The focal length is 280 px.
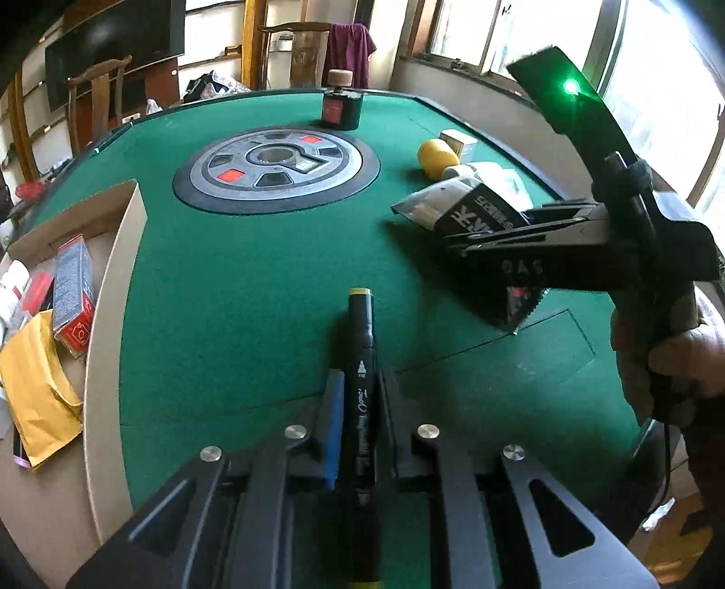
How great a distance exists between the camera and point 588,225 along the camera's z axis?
89mm

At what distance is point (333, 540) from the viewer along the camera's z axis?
0.084m

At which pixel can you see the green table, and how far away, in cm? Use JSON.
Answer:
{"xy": [236, 281], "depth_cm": 15.7}

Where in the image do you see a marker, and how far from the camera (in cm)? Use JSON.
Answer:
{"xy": [360, 363], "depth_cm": 11.8}

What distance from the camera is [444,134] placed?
0.265 meters

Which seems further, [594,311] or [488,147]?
[488,147]

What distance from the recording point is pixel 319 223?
0.200m

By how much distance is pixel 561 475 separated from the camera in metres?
0.109

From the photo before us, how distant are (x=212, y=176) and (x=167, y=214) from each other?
6.6 cm

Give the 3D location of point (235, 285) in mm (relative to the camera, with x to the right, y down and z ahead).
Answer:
(-76, -12, 155)

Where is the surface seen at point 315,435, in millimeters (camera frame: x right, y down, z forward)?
(-14, 39, 75)

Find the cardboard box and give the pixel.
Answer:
(113, 290)

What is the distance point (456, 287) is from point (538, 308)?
0.239 feet

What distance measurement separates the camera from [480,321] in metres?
0.167

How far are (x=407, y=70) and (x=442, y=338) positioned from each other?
211.0cm

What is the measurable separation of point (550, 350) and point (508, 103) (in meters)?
1.368

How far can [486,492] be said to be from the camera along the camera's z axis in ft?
0.201

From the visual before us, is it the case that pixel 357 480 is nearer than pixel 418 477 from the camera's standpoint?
No

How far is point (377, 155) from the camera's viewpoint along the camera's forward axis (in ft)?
0.962

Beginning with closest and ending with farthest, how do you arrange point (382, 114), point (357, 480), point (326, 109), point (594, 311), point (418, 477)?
point (418, 477) < point (357, 480) < point (594, 311) < point (326, 109) < point (382, 114)
